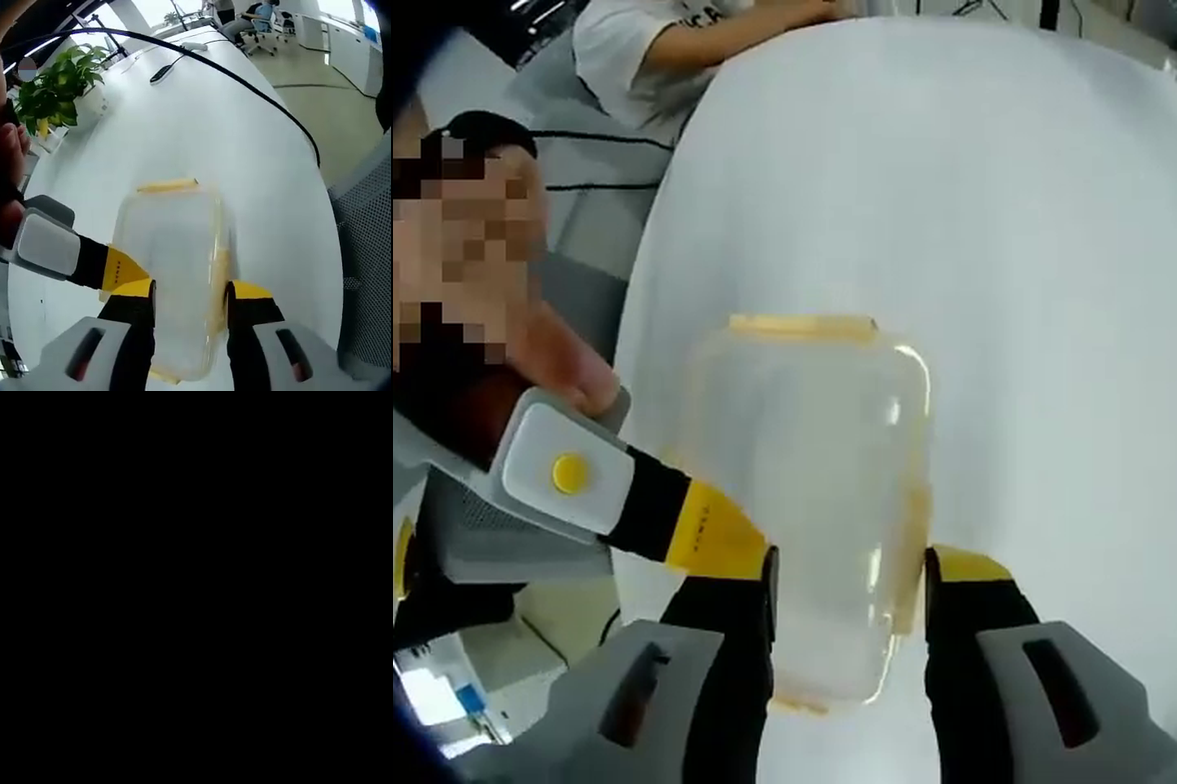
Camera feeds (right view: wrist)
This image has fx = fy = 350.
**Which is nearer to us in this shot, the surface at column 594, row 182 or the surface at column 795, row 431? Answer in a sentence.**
The surface at column 795, row 431 is the nearer one.

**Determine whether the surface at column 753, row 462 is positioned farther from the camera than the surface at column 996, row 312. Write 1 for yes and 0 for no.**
1

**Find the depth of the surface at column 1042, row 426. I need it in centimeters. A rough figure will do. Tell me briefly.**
Approximately 16 centimeters.

